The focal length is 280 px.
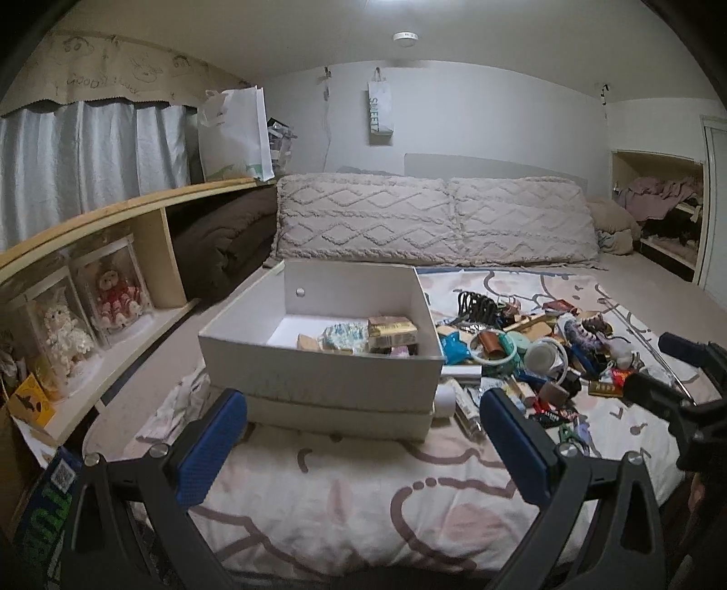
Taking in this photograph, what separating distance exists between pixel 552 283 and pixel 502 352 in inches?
17.59

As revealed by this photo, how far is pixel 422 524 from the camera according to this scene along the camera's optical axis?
19.9 cm

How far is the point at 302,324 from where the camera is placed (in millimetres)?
542

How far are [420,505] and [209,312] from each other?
62.1 centimetres

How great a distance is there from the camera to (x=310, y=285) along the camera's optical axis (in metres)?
0.555

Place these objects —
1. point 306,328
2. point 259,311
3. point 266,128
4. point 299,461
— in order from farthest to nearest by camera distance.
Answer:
point 266,128, point 306,328, point 259,311, point 299,461

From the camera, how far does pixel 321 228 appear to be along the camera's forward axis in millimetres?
907

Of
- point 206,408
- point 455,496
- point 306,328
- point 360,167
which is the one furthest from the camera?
point 360,167

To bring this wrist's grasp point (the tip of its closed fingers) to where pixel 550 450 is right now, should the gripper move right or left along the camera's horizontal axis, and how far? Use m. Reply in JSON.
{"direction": "right", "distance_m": 0.058}

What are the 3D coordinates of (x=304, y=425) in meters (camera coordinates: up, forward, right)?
(-0.131, 0.298, -0.065)

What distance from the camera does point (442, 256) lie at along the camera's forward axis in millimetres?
905

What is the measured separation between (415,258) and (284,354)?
0.720 m

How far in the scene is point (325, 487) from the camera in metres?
0.238

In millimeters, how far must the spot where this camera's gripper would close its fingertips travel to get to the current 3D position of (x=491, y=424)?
64

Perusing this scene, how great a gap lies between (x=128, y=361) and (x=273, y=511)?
42.0cm

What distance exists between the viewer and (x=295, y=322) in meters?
0.545

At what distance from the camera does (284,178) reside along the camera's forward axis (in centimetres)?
98.1

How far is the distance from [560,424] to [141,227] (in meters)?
0.877

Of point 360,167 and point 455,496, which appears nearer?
point 455,496

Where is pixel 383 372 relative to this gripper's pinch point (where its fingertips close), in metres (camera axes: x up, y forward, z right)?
(-0.024, 0.130, 0.021)

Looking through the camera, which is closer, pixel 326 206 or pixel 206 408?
pixel 206 408

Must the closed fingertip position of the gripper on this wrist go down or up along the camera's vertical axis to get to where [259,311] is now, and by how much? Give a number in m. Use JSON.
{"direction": "up", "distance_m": 0.035}

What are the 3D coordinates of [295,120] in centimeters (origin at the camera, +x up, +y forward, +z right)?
(103.4, 122.6, -35.7)

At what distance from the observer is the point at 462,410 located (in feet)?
1.038

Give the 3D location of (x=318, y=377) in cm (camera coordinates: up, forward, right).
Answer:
(-6.6, 26.9, -4.2)

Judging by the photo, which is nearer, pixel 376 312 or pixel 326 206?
pixel 376 312

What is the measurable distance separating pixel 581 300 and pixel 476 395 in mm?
524
